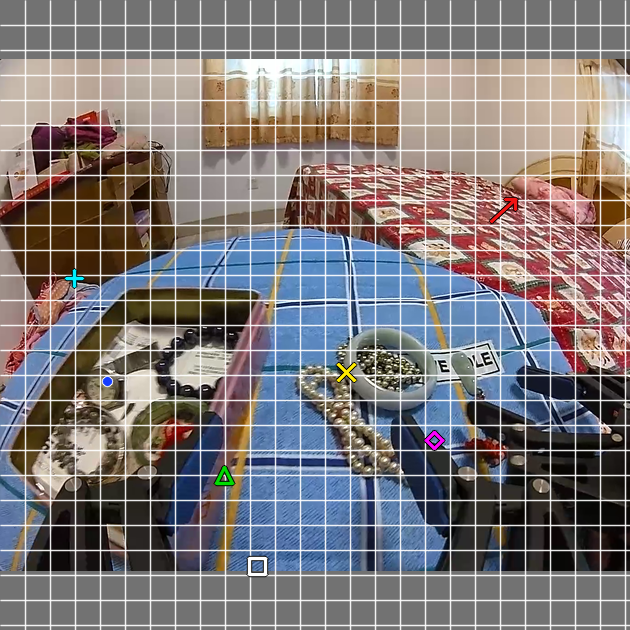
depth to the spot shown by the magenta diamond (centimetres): 16
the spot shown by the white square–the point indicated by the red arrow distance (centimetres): 173
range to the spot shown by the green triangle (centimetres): 13
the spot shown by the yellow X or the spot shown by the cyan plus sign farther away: spot shown by the cyan plus sign
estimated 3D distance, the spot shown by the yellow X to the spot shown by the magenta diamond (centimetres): 8
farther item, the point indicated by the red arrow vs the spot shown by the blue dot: point indicated by the red arrow
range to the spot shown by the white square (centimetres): 10
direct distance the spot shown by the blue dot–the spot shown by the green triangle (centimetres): 12
